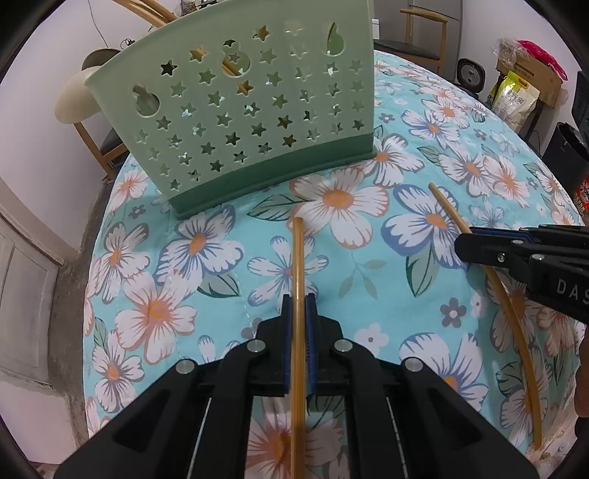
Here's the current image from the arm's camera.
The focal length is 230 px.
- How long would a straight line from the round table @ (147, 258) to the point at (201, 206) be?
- 0.060 m.
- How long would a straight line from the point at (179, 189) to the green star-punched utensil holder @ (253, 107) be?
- 0.083 m.
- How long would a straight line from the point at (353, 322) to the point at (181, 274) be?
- 0.113 m.
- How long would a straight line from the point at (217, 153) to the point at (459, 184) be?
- 0.188 m.
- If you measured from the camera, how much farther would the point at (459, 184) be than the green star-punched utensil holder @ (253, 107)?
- 0.022 m.
